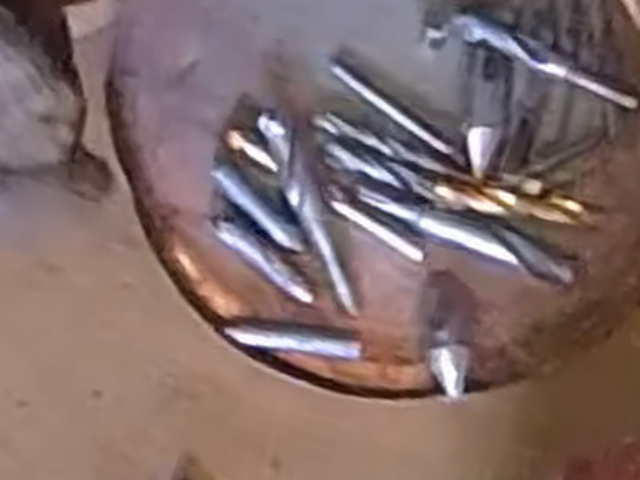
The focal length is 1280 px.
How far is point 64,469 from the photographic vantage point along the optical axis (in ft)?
1.40

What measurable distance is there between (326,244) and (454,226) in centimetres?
4.6

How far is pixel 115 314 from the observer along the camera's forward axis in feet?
1.44

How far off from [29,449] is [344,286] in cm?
12.0

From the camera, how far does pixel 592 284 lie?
0.45 m

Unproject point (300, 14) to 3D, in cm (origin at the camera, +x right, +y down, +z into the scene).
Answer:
(-0.7, -8.2, 46.4)

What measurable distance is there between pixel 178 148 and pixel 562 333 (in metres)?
0.15

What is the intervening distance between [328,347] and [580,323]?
90 millimetres

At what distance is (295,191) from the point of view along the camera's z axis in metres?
0.44

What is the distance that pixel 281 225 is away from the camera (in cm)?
44.2

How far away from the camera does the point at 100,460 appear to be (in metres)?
0.43

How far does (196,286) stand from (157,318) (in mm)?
18

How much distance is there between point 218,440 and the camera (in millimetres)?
434

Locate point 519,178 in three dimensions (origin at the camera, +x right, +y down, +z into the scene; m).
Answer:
(0.070, -0.022, 0.458)

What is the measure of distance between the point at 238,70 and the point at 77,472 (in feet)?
0.49

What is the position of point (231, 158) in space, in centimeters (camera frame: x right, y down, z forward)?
(-3.1, -2.8, 44.6)

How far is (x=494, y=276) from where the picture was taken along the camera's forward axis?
1.487 feet

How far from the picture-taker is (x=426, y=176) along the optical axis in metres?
0.46
